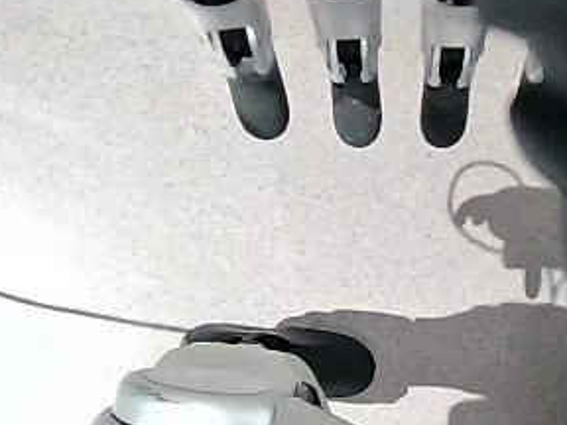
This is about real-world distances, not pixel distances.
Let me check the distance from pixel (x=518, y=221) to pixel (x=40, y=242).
49.6 cm

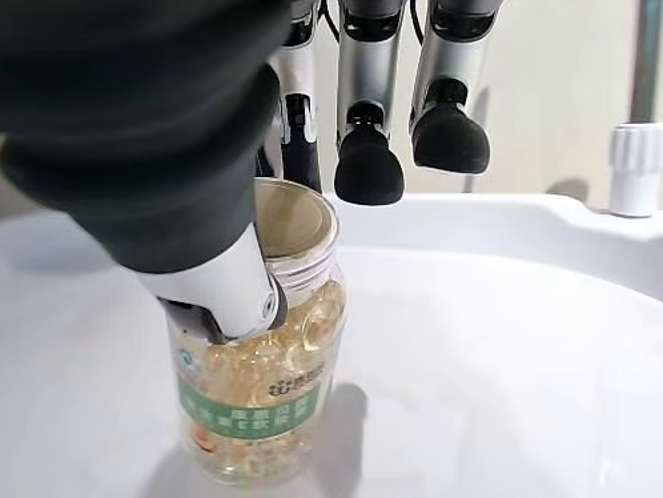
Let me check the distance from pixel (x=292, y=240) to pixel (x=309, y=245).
0.5 cm

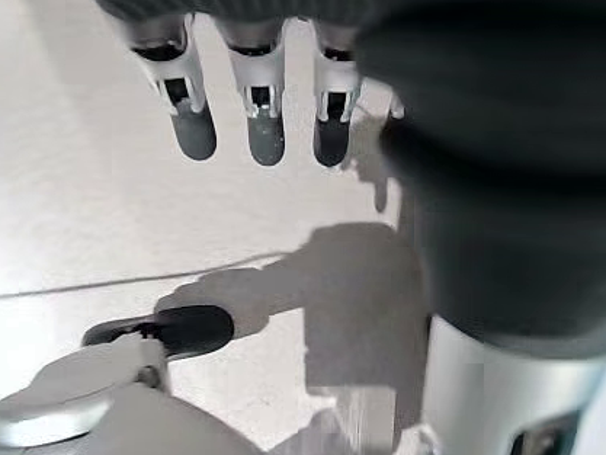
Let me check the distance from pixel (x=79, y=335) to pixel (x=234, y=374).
21.5 cm

